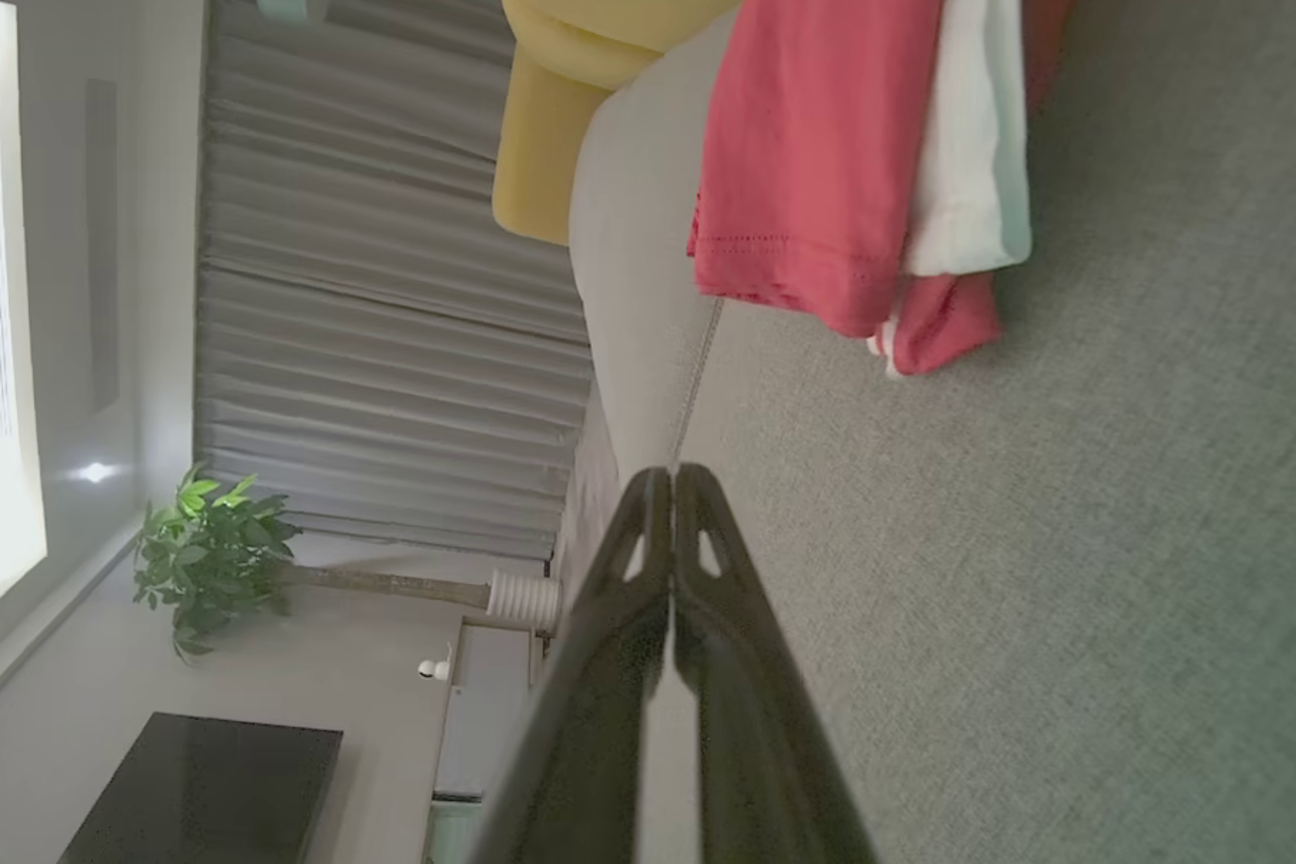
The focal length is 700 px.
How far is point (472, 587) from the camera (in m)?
3.65
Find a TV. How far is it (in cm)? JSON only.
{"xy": [203, 813], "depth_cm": 238.7}
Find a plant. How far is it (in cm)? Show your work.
Location: (210, 549)
Endpoints: (135, 594), (281, 518)
Span in the image = √((281 - 135)² + (594 - 518)²) = 165 px
Real span ≈ 74.9 cm
Depth = focal length · real span / span in the image = 700 · 74.9 / 165 = 317.8 cm
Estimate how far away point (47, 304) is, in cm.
286.4
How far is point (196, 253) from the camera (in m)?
3.46
